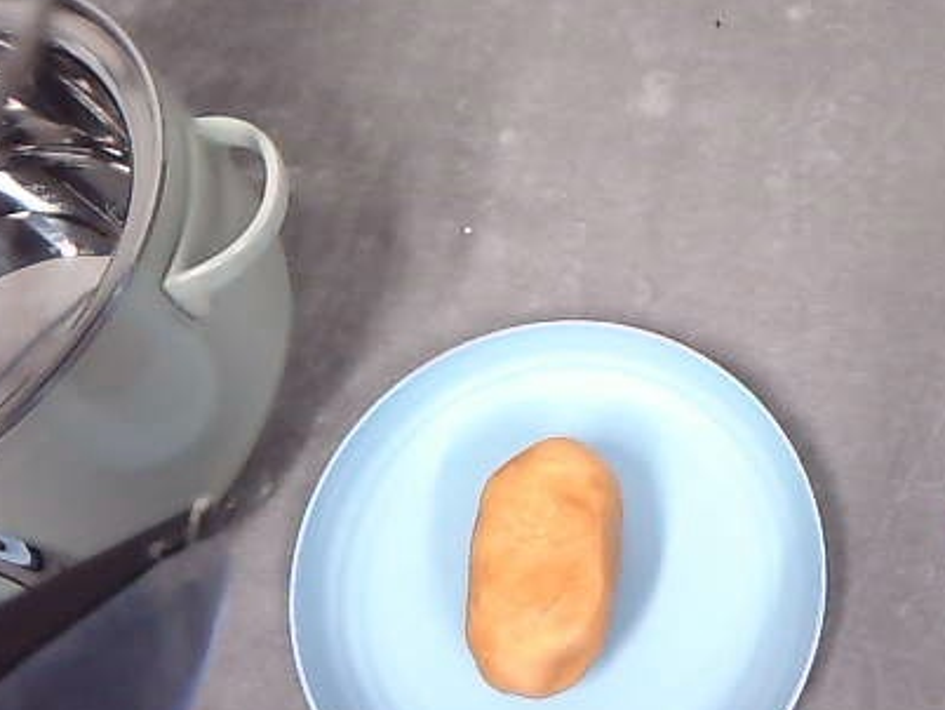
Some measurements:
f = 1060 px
[request] Please tell me how far I should go up or down in the gripper frame to center on the plate at (692, 687).
[reply] Down by 0.191 metres.
[request] Please say distance from gripper finger tip until the potato at (546, 541).
[reply] Roughly 0.234 metres.
[request] Does the end effector have to travel left to line up with the plate at (692, 687)? (Y/N)
[reply] N.
